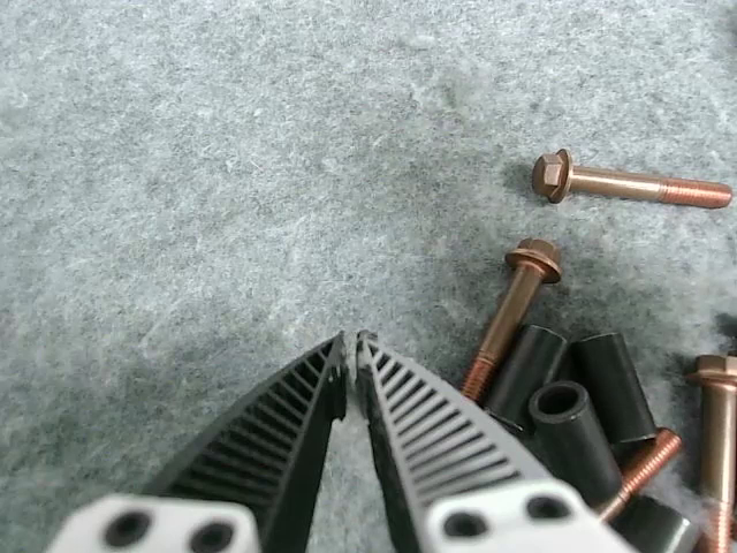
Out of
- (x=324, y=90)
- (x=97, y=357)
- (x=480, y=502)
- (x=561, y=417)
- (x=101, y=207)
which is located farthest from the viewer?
(x=324, y=90)

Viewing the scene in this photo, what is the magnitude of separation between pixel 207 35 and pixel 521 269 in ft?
0.56

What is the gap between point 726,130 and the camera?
0.21 metres

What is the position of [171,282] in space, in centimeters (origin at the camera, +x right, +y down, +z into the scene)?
(-7.1, 0.2, 18.8)

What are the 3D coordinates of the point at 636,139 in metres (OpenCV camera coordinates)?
(0.109, -0.056, 0.211)

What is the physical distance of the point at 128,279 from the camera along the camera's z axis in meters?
0.19

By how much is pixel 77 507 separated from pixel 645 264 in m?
0.21

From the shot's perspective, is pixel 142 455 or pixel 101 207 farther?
pixel 101 207

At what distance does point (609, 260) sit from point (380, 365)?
0.12m

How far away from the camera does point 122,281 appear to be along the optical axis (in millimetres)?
189

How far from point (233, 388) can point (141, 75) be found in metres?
0.14

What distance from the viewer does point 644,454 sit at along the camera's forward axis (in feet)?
0.53

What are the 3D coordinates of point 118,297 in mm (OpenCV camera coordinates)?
(-89, 7, 186)

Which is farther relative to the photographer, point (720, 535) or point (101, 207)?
point (101, 207)

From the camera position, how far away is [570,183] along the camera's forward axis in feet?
0.63

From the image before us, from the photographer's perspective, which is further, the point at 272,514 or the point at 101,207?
the point at 101,207

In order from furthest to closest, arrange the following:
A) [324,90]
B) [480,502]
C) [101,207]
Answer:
[324,90], [101,207], [480,502]

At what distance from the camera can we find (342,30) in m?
0.23

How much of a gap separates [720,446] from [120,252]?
212 millimetres

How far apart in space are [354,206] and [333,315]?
1.74 inches

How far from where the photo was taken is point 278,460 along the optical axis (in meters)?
0.09

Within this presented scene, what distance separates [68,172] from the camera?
0.21 meters

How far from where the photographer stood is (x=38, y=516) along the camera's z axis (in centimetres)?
16.0
